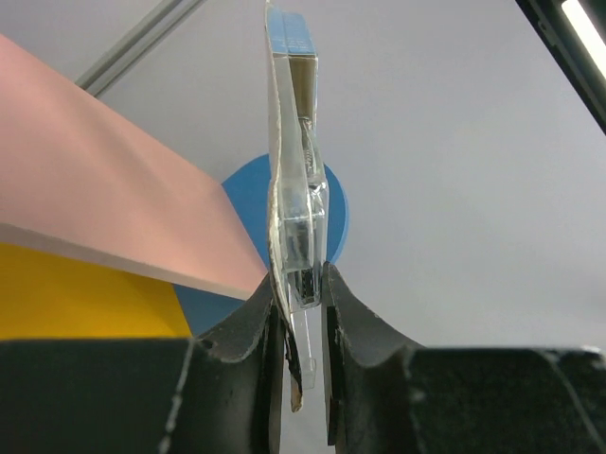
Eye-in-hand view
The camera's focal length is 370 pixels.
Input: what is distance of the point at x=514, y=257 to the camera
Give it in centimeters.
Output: 64.6 cm.
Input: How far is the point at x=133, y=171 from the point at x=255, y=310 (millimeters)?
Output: 273 mm.
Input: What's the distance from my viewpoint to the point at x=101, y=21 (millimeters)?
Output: 560 mm.
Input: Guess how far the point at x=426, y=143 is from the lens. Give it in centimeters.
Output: 61.5 cm.
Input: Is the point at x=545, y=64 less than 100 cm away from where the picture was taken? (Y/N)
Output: Y.
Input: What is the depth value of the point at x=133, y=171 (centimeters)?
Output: 32.0 cm.
